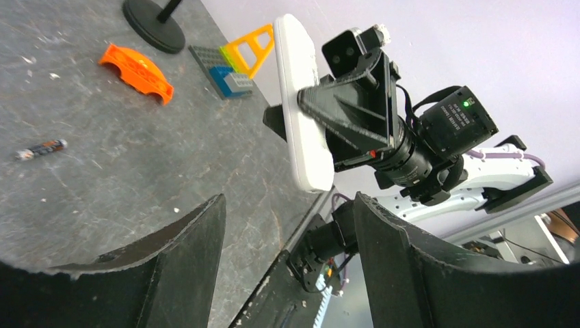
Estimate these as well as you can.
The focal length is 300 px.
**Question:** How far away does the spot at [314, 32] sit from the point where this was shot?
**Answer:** 76cm

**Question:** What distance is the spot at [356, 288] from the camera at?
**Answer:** 65cm

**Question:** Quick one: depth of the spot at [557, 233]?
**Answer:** 83cm

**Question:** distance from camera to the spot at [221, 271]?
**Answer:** 38cm

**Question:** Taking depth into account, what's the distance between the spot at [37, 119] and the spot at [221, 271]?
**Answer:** 26cm

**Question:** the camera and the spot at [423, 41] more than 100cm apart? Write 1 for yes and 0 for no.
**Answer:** 0

